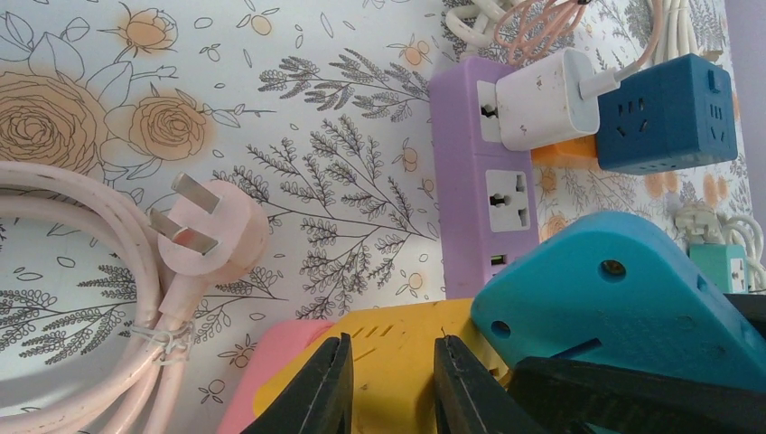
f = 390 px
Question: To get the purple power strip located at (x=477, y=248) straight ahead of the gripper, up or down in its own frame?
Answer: Down.

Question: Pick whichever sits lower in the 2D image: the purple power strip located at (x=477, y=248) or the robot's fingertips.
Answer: The robot's fingertips.

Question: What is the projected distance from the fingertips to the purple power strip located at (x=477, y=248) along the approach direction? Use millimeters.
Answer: 108 millimeters.

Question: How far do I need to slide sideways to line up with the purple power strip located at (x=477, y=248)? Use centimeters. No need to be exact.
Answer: 5 centimeters to the right.

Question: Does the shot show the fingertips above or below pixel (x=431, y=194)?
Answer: Below.

